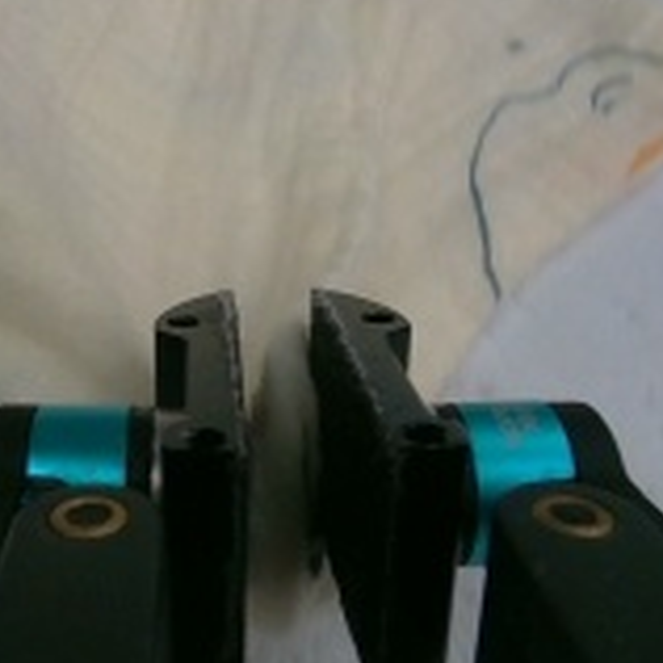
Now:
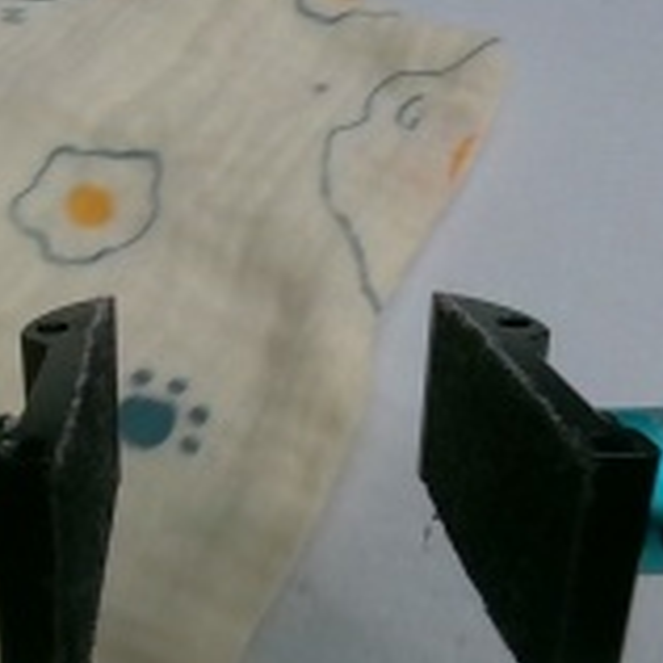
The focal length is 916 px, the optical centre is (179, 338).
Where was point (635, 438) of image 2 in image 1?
on the gripper
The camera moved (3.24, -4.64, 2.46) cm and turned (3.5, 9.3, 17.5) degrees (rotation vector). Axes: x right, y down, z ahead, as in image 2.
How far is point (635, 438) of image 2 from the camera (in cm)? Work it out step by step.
Same point in image 1: it moves with the camera, so can't triangulate
Depth ≈ 7.1 cm
